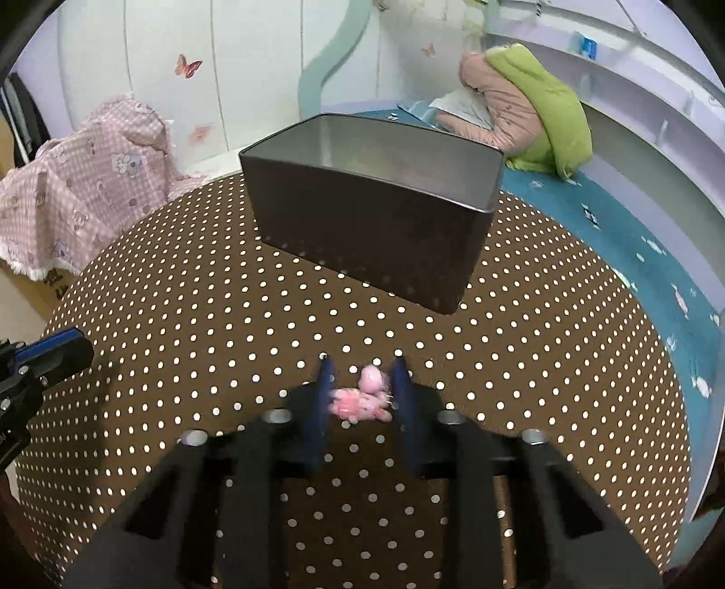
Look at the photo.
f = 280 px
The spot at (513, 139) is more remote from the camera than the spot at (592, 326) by 70 centimeters.
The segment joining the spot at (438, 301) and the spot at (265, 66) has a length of 136 centimeters.
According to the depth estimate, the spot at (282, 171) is 13 centimeters from the camera.
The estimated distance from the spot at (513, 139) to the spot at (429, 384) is 111 centimeters.
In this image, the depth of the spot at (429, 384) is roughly 13 centimeters.
